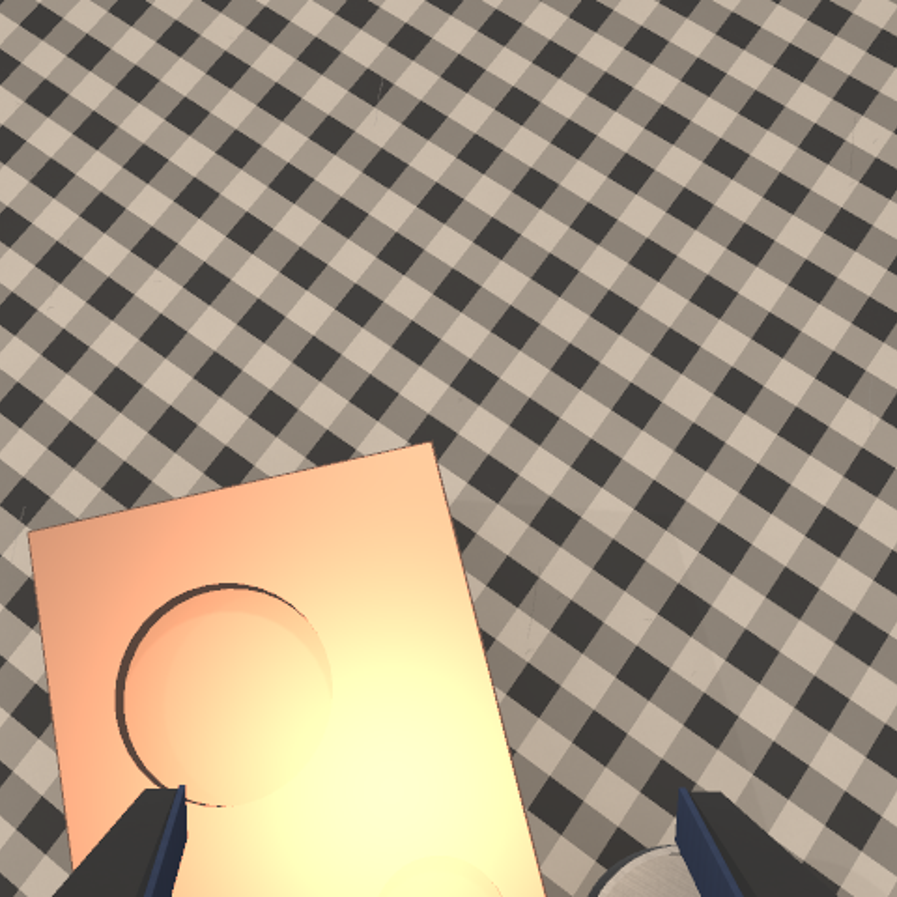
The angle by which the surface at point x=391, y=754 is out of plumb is 90°.
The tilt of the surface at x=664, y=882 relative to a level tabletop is 0°.
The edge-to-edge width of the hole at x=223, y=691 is 4.2 centimetres.
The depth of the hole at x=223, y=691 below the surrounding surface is 0.7 centimetres.
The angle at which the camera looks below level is 73°.
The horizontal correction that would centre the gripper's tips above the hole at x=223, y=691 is 4.4 centimetres.
